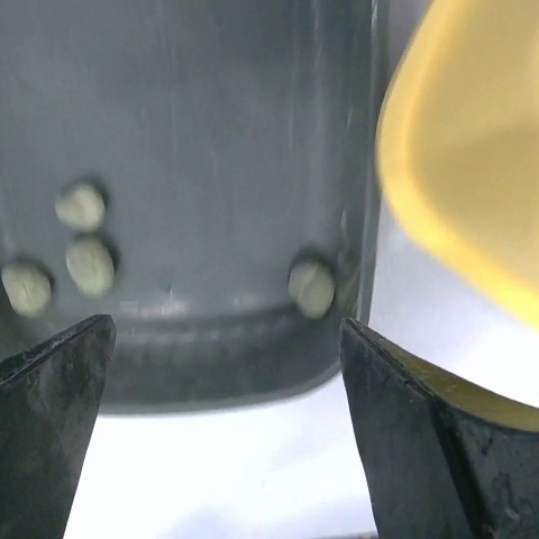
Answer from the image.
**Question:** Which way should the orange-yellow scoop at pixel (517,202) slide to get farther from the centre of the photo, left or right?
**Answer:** right

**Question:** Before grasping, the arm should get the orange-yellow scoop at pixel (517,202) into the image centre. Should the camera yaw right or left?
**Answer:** right

